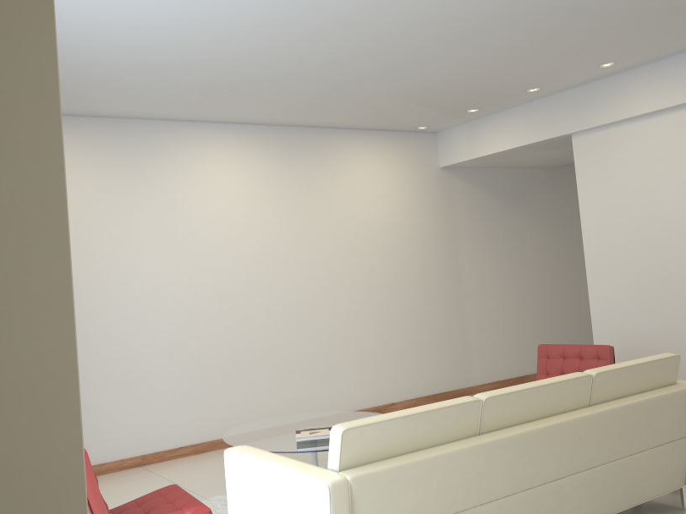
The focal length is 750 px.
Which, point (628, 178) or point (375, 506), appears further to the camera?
point (628, 178)

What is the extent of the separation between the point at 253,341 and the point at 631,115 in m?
4.19

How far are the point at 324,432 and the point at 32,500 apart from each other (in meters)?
4.48

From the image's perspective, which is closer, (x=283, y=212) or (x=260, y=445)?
(x=260, y=445)

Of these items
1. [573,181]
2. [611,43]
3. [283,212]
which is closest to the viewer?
[611,43]

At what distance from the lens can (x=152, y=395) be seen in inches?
272

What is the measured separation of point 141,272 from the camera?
694 cm

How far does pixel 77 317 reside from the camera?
260 inches

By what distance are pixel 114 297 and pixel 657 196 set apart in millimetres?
4986

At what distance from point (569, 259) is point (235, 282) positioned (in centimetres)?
500

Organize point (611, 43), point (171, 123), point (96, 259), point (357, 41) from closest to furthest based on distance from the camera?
point (357, 41) → point (611, 43) → point (96, 259) → point (171, 123)

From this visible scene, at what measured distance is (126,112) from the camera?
22.3 ft

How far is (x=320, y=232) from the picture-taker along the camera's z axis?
26.4 feet

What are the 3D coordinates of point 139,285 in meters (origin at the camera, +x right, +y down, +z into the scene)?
(-1.88, 0.26, 6.92)

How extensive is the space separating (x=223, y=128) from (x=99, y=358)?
2526 millimetres

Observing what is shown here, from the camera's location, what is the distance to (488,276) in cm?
935

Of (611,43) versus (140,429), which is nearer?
(611,43)

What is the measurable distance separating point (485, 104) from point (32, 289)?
723cm

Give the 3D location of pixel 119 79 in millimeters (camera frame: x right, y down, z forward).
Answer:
(-1721, -1366, 5750)

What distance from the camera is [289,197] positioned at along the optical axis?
7.86 meters

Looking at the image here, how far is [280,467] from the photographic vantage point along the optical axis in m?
3.23

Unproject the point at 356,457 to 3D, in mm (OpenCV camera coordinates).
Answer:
(55, 820, 3085)

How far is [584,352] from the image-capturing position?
6034 millimetres
